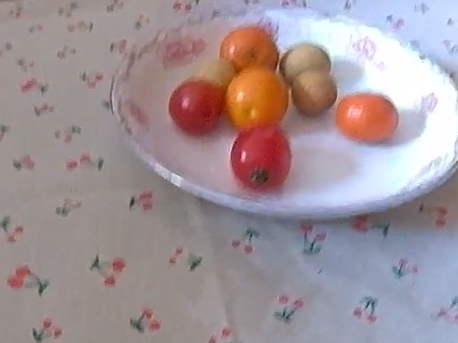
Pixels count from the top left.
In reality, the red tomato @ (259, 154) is 28 mm wide.
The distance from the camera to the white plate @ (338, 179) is 291 mm.
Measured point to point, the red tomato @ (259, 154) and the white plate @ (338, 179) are 48 mm apart.
